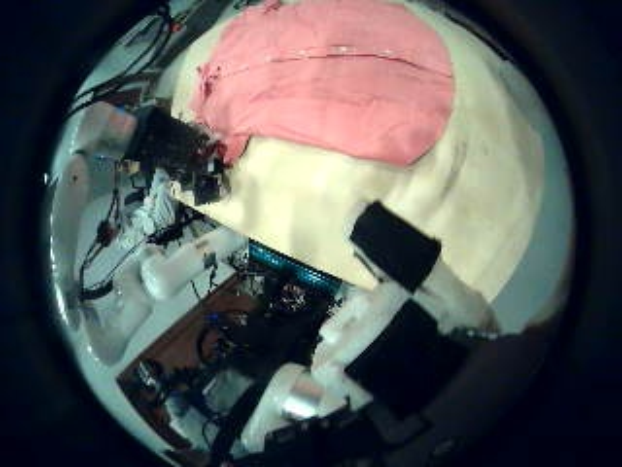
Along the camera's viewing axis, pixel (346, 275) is 31.4 cm out.
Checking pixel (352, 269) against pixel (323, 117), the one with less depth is pixel (323, 117).
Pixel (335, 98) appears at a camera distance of 17.9 cm.
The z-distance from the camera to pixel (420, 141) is 15.4 cm.
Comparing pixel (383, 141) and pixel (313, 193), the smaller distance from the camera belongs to pixel (383, 141).
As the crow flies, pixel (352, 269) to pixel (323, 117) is 29.4 cm.
